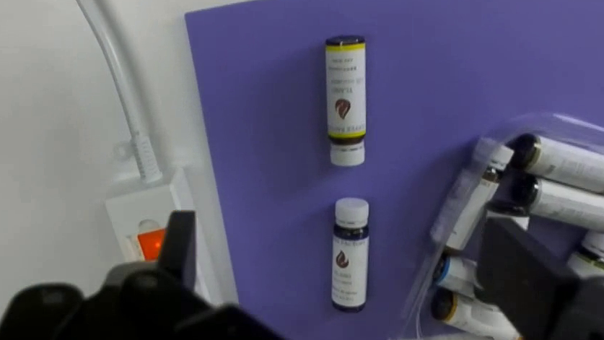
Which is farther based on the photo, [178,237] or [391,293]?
[391,293]

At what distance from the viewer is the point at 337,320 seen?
0.41 metres

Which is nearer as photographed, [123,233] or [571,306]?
[571,306]

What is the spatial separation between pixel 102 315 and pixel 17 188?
293 mm

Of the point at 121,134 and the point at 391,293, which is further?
the point at 391,293

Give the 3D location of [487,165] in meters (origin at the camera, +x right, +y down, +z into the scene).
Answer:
(0.110, -0.003, 0.334)

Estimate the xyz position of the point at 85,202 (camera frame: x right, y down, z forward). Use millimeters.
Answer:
(-154, 23, 362)

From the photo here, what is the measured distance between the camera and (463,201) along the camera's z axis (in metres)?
0.35

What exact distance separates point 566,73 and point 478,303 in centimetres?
16.0

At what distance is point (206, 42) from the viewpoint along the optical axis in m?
0.33

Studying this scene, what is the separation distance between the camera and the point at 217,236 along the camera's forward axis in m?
0.38

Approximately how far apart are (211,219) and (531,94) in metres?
0.23

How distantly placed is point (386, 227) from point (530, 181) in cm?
9.6

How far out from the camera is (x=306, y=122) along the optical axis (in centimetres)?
35.6

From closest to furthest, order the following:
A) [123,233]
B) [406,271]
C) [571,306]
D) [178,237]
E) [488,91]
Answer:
[571,306] → [178,237] → [123,233] → [488,91] → [406,271]

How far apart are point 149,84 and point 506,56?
22.9 centimetres

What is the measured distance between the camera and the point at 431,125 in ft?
1.19

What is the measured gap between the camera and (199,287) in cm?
33.9

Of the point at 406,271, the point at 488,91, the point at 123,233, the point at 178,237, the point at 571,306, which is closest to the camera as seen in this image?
the point at 571,306

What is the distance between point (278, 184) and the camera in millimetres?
369

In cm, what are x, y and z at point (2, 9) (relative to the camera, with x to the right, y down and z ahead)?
(-18.9, -10.1, 31.5)

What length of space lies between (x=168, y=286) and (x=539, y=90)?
1.041ft

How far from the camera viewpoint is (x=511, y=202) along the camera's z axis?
361mm
